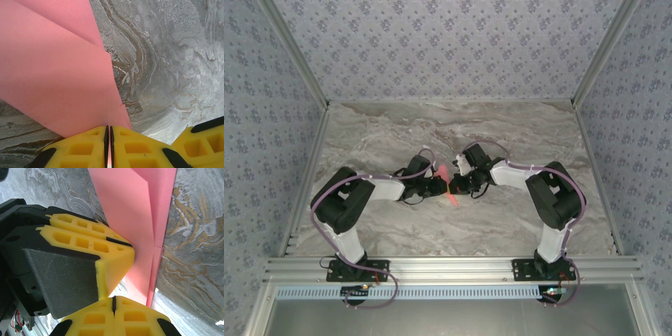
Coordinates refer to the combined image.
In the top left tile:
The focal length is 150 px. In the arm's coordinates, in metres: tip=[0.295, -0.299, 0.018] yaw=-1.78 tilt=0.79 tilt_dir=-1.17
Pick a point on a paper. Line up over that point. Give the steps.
Paper: pixel (53, 71)
Spot straight below the gripper: (104, 131)
Gap right in the picture ≈ -0.036 m
Gap up in the picture ≈ 0.038 m
Picture right, in the arm's axes = (cos(yaw), sin(yaw)) = (cos(-1.78), sin(-1.78)) = (-0.208, -0.978)
Picture up, in the arm's axes = (-sin(yaw), cos(yaw)) = (0.978, -0.208)
Move = gap right × picture right + gap up × picture up = -0.036 × (-0.208, -0.978) + 0.038 × (0.978, -0.208) = (0.045, 0.027) m
Target = tip + move = (0.295, -0.299) + (0.045, 0.027) = (0.340, -0.272) m
Length of the move = √(0.045² + 0.027²) = 0.052 m
Lined up before moving (within 0.02 m)? 0.052 ≥ 0.02, so no
